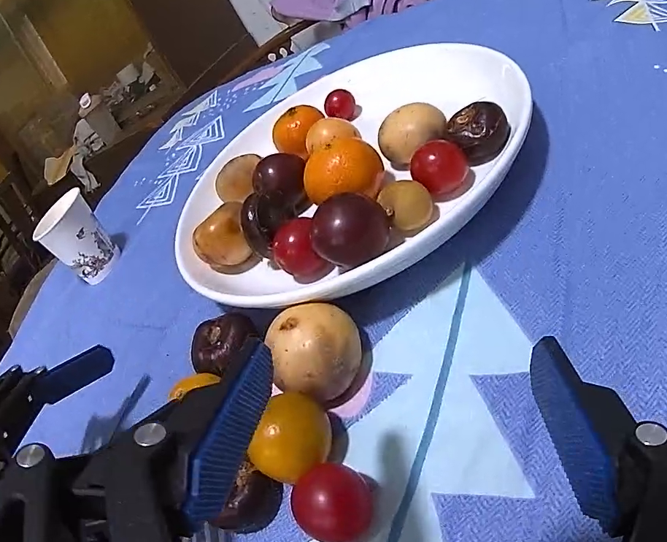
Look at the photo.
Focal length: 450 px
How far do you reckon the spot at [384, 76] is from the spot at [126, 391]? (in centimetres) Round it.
32
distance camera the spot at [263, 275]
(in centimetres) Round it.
27
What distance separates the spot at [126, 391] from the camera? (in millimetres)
289
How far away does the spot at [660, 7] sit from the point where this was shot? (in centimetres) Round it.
26
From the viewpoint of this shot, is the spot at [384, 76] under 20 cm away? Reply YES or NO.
NO
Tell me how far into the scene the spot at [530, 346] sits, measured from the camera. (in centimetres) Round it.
17
